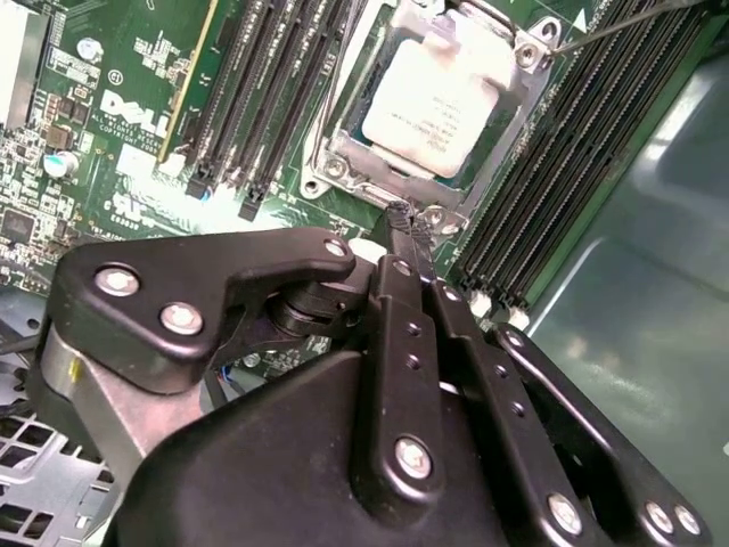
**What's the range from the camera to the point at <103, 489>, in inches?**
7.9 in

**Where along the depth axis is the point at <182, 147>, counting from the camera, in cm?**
16.2 cm

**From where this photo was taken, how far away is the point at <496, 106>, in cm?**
17.8 cm

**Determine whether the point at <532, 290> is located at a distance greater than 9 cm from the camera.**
yep

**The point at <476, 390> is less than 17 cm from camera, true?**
yep

